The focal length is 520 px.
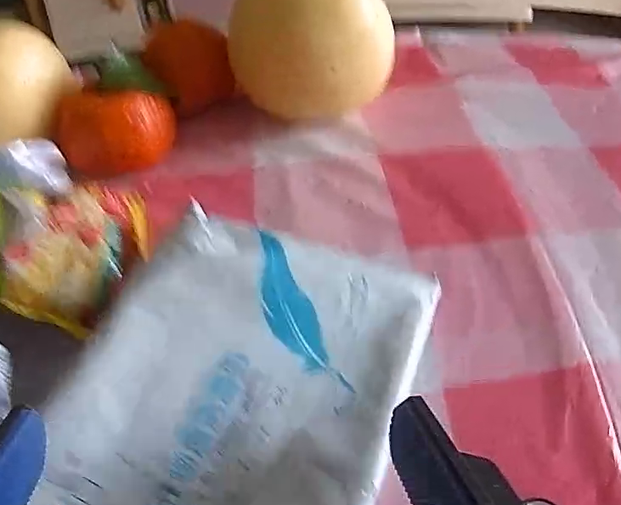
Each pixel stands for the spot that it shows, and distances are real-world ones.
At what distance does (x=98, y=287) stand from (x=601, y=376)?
0.166 meters

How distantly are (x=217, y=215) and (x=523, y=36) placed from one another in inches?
10.05

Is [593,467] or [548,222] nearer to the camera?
[593,467]

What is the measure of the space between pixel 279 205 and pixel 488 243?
0.084 meters

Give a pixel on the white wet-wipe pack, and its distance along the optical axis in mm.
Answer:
[225, 447], 120 mm

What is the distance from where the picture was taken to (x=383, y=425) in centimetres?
12.8

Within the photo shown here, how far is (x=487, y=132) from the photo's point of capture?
0.239 meters

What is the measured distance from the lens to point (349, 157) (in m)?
0.228

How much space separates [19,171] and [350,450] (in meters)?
0.153

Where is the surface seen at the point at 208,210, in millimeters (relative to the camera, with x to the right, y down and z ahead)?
(-41, -17, 208)

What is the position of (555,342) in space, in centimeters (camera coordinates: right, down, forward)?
(8.3, 2.9, 16.0)

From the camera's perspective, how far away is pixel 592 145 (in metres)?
0.231

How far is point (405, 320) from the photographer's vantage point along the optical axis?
15.4cm

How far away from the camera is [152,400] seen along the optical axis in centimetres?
12.5

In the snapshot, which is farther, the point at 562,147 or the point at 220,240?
the point at 562,147

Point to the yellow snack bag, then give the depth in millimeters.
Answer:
[47, 260], 147 millimeters

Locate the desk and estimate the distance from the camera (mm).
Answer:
(607, 311), 166 mm

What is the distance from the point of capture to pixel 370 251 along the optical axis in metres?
0.190

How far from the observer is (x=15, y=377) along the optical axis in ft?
0.501

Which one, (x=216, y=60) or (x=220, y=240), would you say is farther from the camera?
(x=216, y=60)
